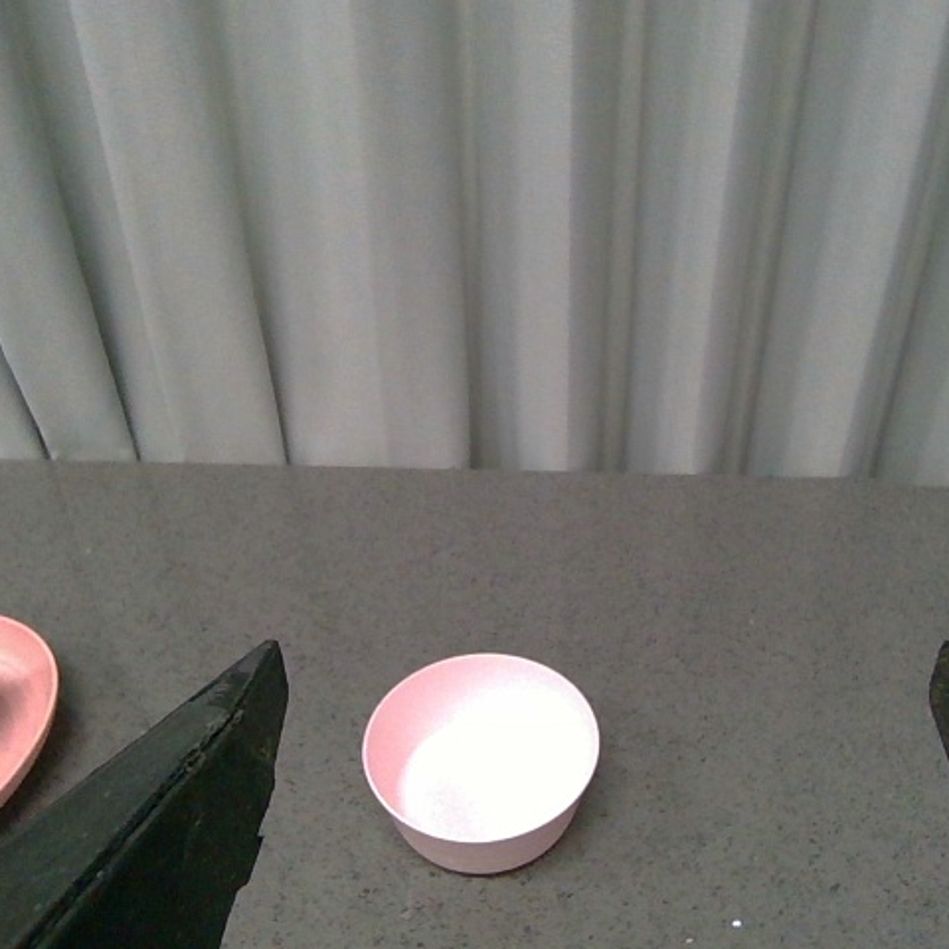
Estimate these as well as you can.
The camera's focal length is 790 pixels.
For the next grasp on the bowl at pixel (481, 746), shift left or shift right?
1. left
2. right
1
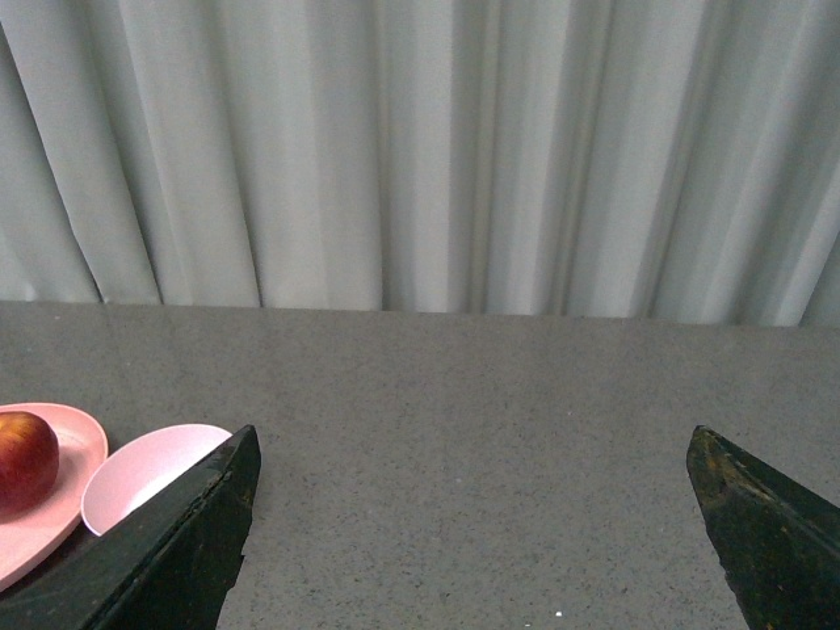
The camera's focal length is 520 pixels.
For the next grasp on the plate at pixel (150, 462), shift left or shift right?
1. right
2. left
2
